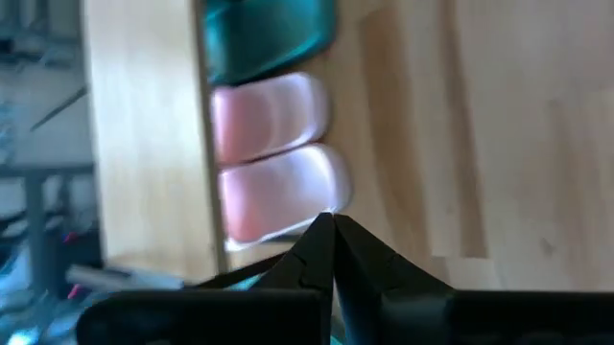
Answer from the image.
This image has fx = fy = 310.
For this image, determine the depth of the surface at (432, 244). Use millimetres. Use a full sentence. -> From the lens, the surface at (432, 244) is about 268 millimetres away.
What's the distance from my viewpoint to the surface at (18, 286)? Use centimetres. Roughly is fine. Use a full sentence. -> The surface at (18, 286) has a depth from the camera of 232 centimetres.
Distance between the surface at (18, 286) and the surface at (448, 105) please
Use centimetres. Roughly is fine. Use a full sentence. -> In the real scene, the surface at (18, 286) and the surface at (448, 105) are separated by 322 centimetres, point to point.
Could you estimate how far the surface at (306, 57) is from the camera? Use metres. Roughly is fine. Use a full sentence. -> From where the picture was taken, the surface at (306, 57) is about 0.33 metres away.
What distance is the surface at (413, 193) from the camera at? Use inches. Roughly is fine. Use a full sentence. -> The distance from the camera to the surface at (413, 193) is 11 inches.
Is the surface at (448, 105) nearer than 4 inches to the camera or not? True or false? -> false
